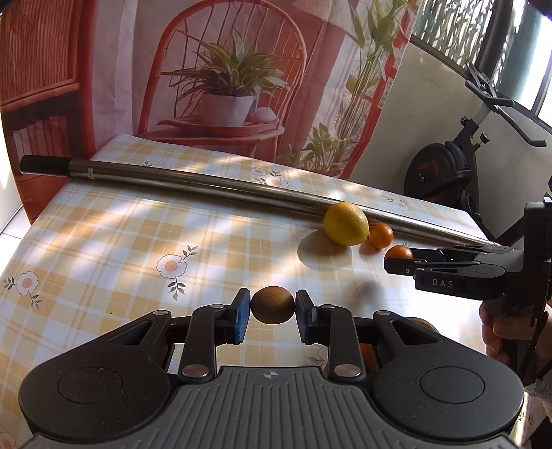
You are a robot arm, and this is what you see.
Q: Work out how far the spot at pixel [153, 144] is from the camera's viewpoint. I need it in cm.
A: roughly 43.4 centimeters
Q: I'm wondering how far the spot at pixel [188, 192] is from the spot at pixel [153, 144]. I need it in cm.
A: roughly 18.9 centimeters
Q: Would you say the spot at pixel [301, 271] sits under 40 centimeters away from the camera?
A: yep
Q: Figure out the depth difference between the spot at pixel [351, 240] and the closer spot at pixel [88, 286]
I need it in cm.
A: roughly 11.7 centimeters
